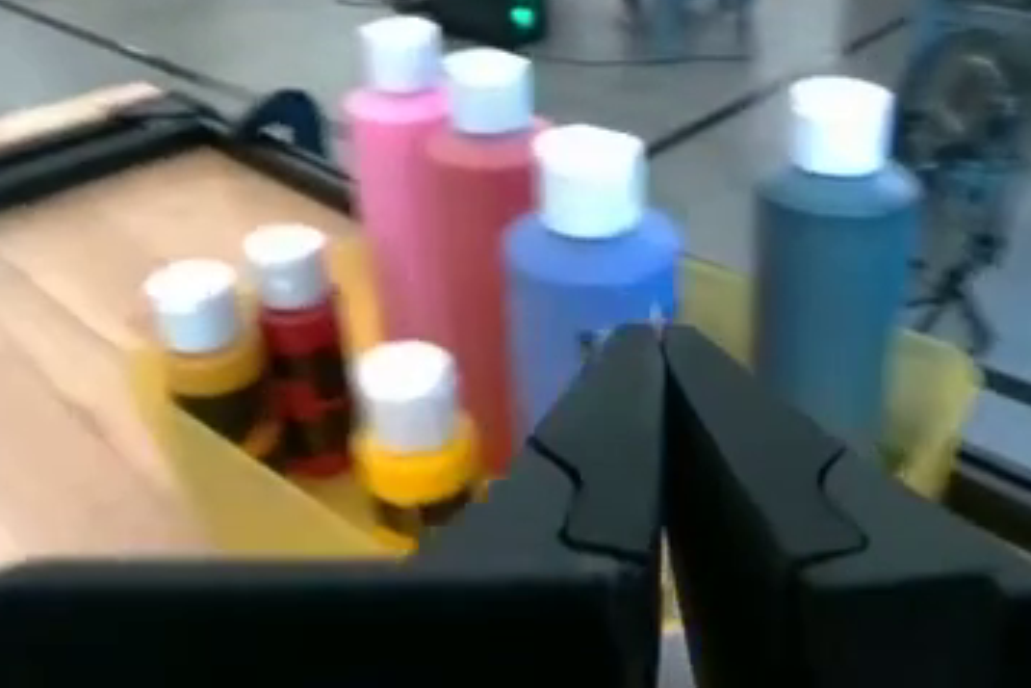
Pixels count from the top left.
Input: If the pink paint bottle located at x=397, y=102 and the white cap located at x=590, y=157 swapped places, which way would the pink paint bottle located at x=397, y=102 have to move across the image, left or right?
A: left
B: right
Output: B
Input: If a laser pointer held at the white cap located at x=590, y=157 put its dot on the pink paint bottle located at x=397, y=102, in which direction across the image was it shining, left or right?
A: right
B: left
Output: B
